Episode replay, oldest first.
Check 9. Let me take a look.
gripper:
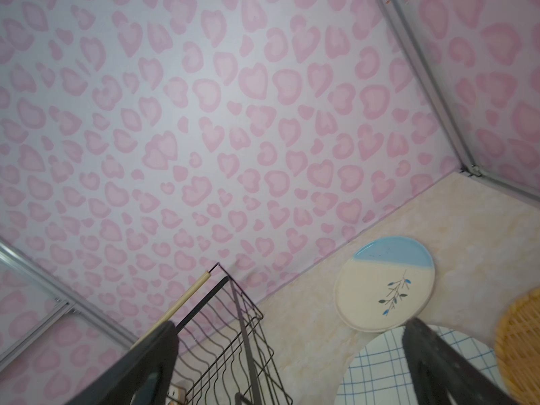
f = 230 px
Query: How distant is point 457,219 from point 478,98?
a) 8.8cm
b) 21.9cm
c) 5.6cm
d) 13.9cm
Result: b
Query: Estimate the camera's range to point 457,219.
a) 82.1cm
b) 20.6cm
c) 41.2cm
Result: c
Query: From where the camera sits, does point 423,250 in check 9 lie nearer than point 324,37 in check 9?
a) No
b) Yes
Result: b
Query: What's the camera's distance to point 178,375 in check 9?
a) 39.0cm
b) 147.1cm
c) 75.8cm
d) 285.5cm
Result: c
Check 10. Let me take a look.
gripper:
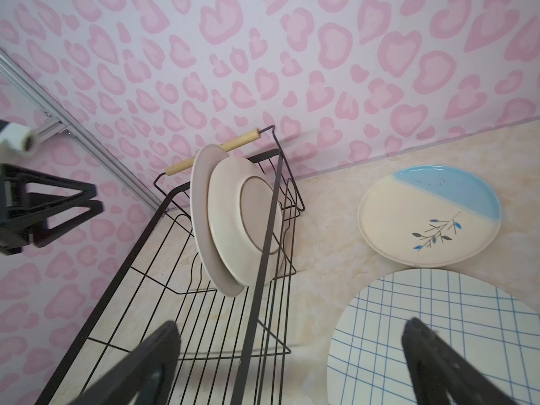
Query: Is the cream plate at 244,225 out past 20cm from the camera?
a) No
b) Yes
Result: b
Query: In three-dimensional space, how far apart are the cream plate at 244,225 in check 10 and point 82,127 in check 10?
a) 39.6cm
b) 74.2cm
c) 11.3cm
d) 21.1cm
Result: b
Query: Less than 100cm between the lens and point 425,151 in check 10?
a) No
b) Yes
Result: b
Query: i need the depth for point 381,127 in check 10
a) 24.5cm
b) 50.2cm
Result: b
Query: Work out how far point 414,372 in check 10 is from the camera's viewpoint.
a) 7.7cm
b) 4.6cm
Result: a
